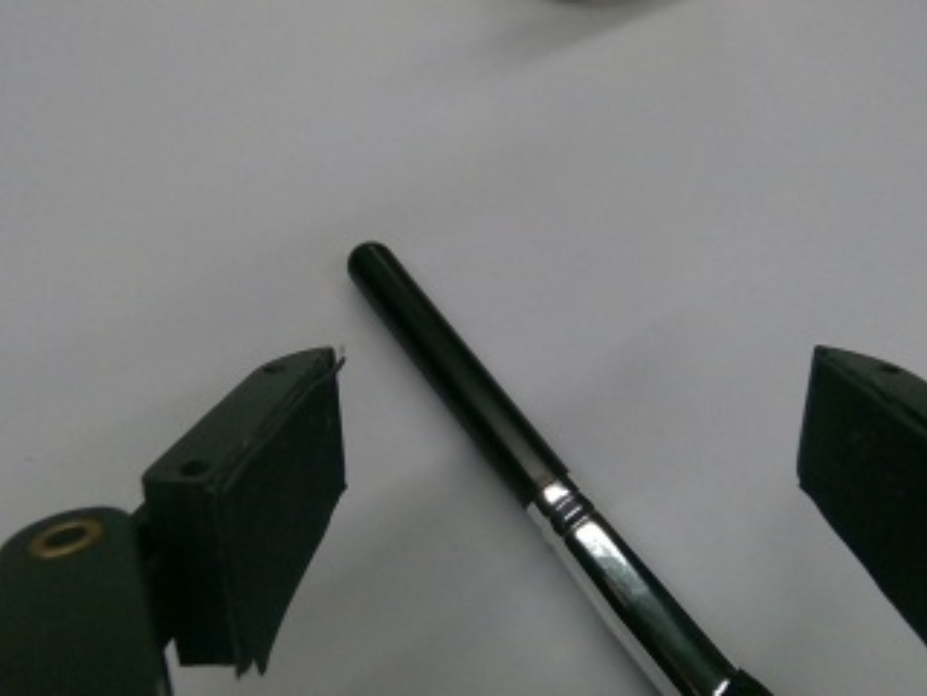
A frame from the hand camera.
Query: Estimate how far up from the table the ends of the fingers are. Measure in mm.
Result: Approx. 28mm
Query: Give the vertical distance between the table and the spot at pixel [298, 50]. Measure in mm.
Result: Approx. 0mm
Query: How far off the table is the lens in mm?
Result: Approx. 130mm
